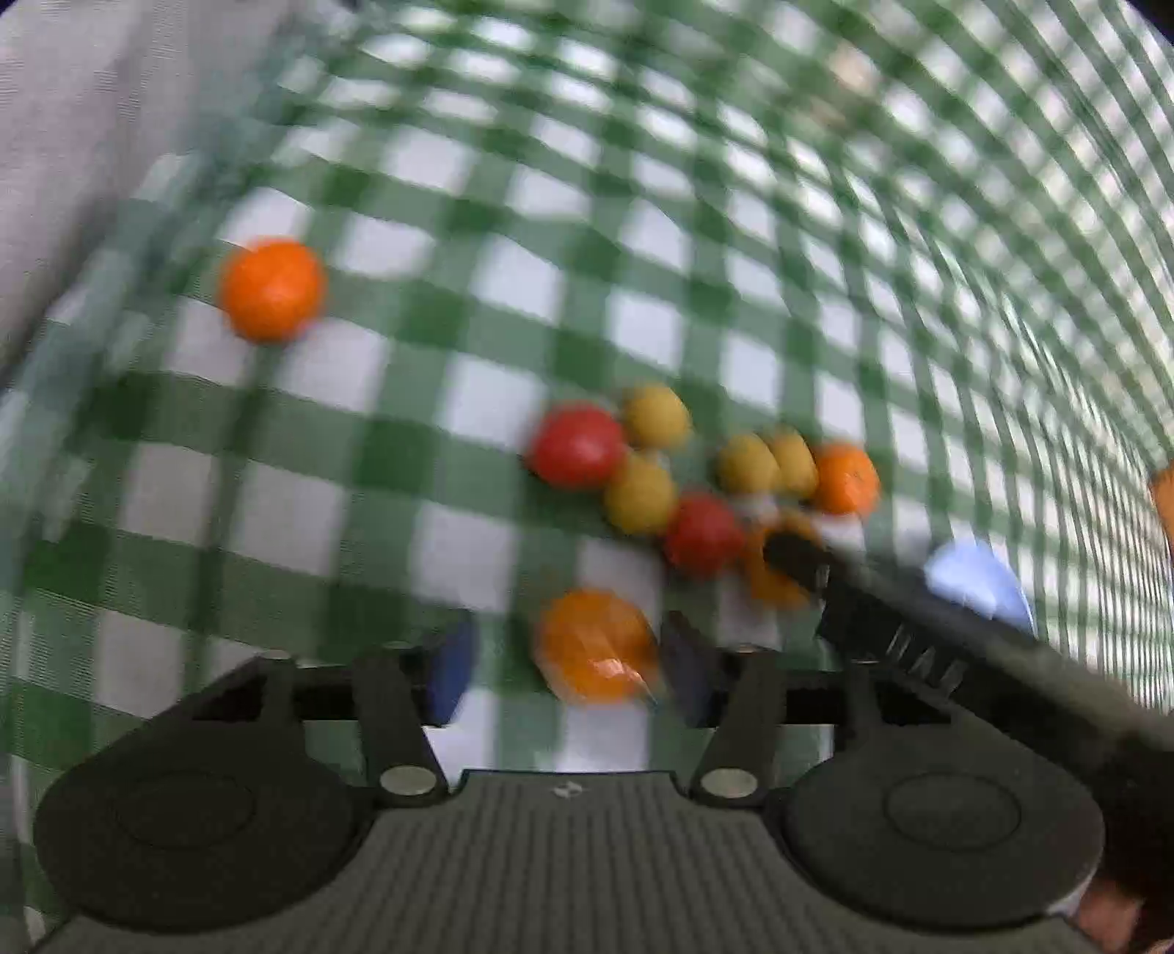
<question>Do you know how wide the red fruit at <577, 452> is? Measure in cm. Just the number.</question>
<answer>3.0</answer>
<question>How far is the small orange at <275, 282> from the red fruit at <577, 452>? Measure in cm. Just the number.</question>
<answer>12.1</answer>
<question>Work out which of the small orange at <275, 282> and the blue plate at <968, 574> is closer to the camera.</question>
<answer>small orange</answer>
